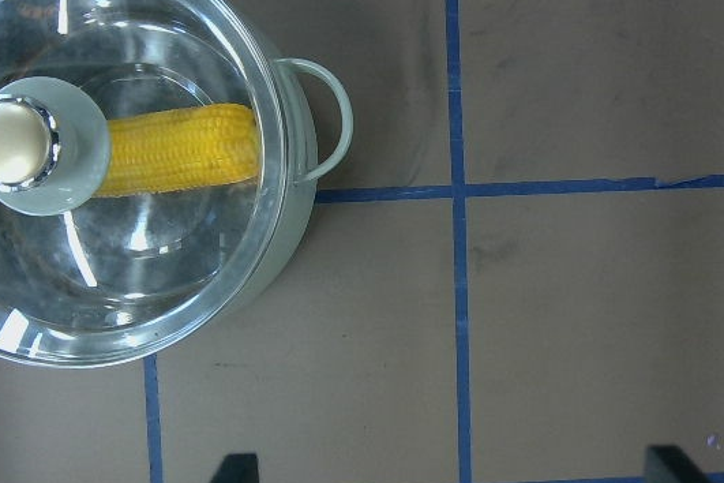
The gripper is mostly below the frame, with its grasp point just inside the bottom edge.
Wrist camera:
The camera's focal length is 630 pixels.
Operator: How far sideways must you move the gripper to be aligned with the corn?
Robot: Left: 0.133 m
Operator: Estimate the sideways and vertical offset of the lid knob at 10,137 from the gripper's line of sight.
Robot: Left: 0.191 m; up: 0.089 m
Operator: How far ahead along the tool axis is the corn from the TCP?
Robot: 0.236 m
